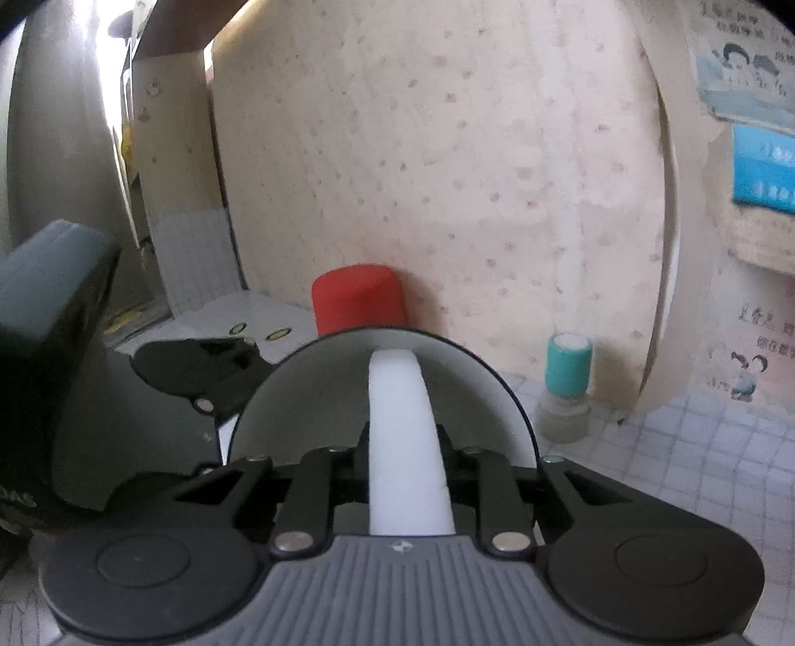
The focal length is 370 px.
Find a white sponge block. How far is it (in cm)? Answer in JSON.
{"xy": [410, 496], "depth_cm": 6.9}
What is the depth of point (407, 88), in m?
0.222
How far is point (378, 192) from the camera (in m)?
0.292
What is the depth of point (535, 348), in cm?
25.3
